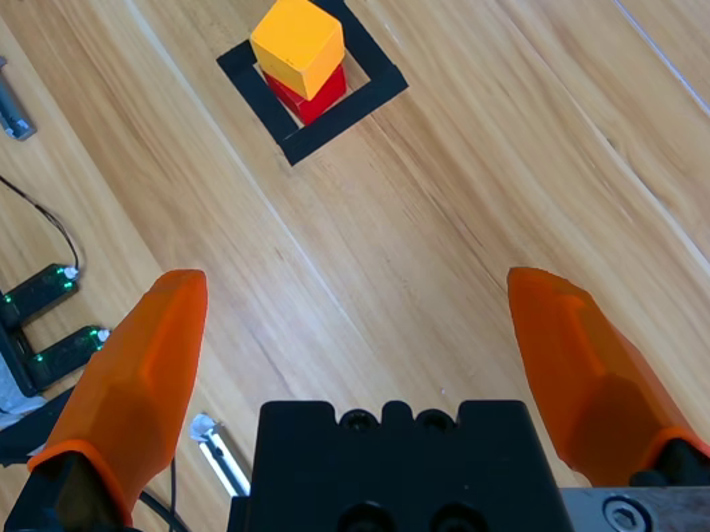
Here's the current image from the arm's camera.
A grasp on the yellow cube at x=298, y=42 requires a jaw opening of about 2.0 in.
From the camera's viewpoint, the closer of the yellow cube at x=298, y=42 and the red cube at x=306, y=109 is the yellow cube.
